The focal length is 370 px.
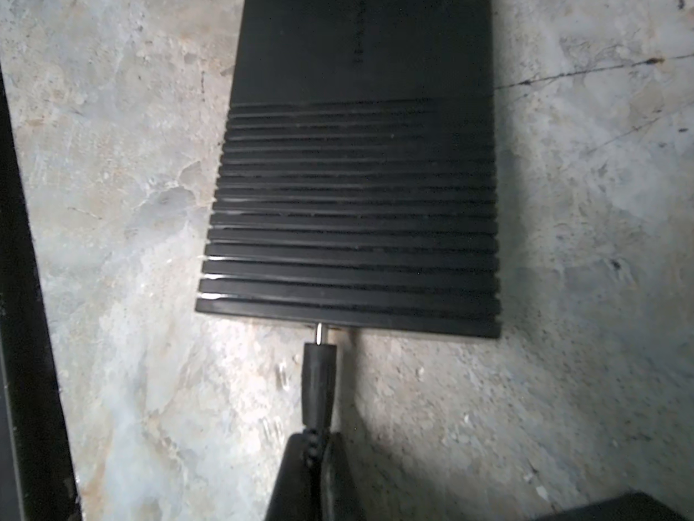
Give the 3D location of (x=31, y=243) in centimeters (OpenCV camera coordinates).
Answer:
(-11.6, -0.6, 12.8)

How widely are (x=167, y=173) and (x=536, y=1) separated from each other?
5.09 inches

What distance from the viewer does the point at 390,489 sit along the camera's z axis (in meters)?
0.098

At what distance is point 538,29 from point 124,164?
14.2 cm

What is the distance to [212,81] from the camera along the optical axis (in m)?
0.128

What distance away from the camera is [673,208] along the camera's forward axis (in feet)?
0.337

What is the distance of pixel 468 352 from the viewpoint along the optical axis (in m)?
0.102

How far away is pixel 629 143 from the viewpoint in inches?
4.21

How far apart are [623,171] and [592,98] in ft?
0.071

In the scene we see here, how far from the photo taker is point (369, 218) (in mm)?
89

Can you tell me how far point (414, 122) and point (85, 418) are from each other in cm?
12.6

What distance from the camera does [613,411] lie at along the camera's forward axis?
0.096 m

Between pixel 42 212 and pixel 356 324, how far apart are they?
0.413ft

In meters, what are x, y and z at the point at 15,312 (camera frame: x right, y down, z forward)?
(-0.116, 0.017, 0.122)

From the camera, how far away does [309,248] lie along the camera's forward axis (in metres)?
0.089

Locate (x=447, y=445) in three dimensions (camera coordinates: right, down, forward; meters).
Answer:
(0.024, 0.043, 0.098)

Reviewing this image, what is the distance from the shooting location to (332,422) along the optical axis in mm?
103

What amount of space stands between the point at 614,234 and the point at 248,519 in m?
0.106
